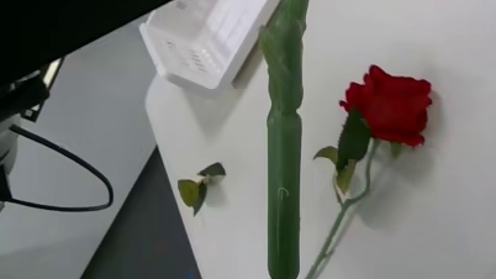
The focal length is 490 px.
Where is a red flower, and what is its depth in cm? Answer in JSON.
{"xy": [386, 106], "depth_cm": 44.1}
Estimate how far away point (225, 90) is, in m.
0.828
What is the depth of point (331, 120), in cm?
58.2
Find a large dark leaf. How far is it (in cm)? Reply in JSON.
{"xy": [355, 138], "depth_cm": 44.1}
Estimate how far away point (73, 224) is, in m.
2.792
